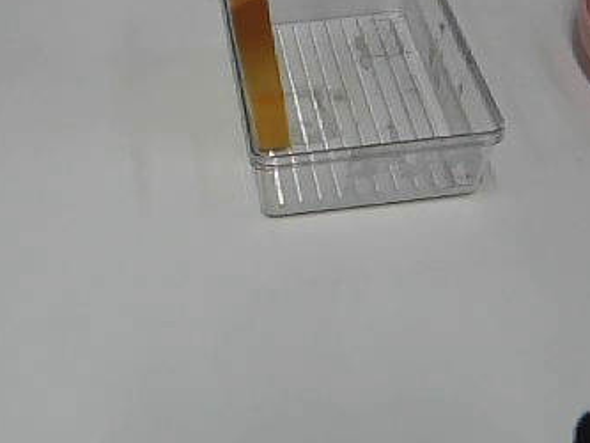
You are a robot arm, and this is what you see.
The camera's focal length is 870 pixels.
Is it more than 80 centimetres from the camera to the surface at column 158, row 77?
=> No
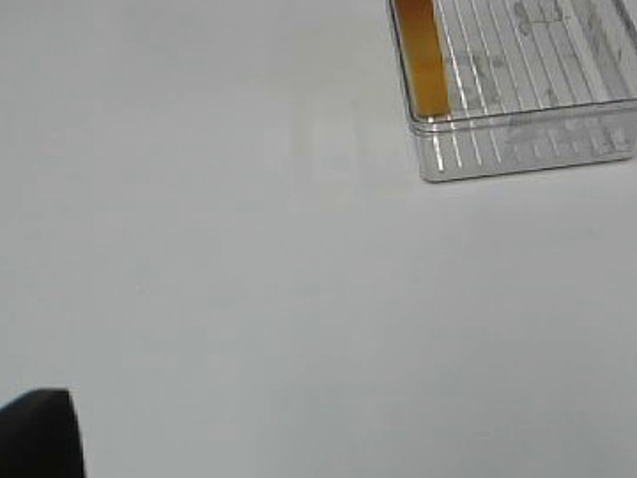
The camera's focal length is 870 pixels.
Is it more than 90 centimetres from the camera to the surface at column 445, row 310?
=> No
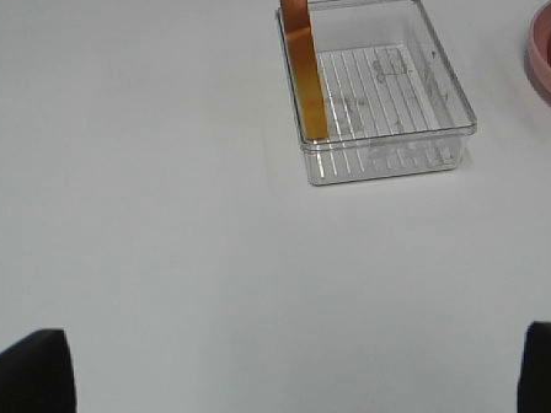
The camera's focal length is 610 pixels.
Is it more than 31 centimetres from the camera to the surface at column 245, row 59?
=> Yes
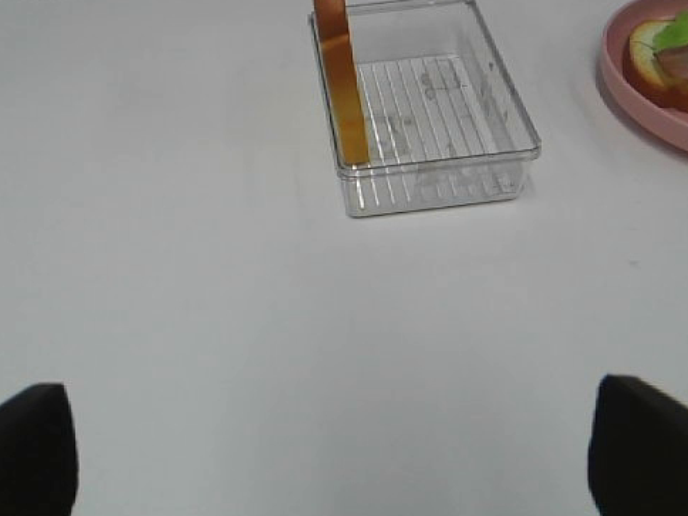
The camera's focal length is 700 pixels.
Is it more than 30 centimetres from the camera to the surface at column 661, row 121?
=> Yes
